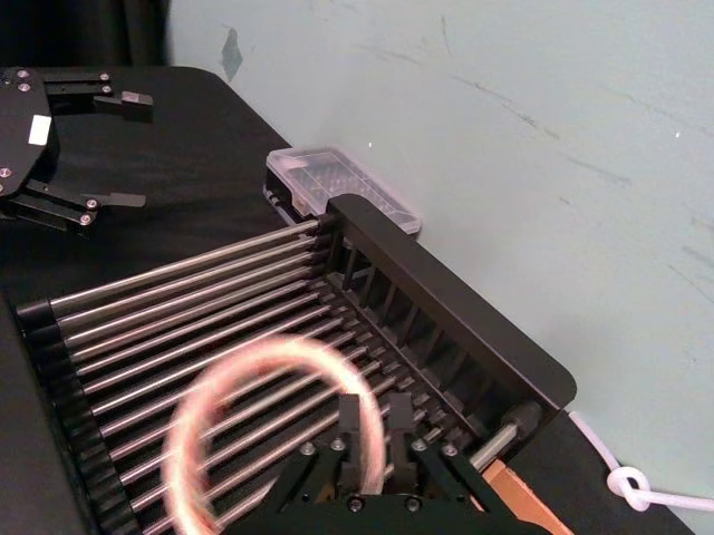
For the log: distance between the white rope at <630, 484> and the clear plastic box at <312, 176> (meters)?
0.36 m
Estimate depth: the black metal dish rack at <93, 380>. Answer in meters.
0.28 m
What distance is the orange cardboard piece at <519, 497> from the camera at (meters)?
0.25 m
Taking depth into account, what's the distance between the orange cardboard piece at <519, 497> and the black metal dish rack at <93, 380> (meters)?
0.27 m
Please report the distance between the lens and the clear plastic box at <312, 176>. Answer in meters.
0.43 m
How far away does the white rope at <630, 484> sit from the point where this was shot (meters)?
0.30 m
